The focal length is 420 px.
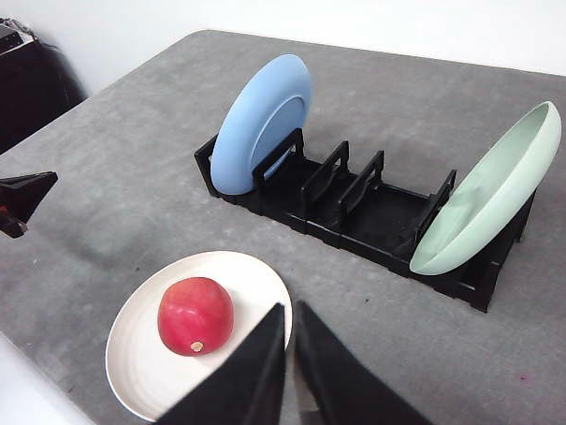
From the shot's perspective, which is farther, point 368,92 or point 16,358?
point 368,92

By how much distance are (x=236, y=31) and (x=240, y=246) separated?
693mm

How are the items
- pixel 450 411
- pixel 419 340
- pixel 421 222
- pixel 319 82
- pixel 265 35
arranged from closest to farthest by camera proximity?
pixel 450 411
pixel 419 340
pixel 421 222
pixel 319 82
pixel 265 35

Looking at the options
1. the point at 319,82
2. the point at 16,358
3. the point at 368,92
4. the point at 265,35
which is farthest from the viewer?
the point at 265,35

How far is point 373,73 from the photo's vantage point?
0.803 meters

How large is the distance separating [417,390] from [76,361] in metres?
0.365

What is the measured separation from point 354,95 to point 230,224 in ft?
1.150

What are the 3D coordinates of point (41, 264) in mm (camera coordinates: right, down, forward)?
(-335, 72, 596)

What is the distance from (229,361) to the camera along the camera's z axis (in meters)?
0.089

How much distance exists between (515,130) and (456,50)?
1.288 feet

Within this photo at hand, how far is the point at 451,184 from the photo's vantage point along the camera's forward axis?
0.497 meters

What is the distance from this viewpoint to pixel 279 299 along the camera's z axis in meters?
0.470

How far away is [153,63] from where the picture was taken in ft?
3.308

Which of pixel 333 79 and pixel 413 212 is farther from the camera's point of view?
pixel 333 79

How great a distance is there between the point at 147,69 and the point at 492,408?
0.940 metres

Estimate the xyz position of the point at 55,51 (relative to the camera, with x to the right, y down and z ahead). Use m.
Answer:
(-0.857, -0.609, 1.619)

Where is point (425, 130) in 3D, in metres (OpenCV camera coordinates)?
(0.221, -0.127, 0.656)

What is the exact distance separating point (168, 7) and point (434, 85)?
74.8 centimetres

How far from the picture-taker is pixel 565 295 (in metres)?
0.428

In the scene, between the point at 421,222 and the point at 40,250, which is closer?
the point at 421,222

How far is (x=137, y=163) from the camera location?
28.70 inches

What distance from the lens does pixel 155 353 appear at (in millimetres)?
461

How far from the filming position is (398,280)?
477mm
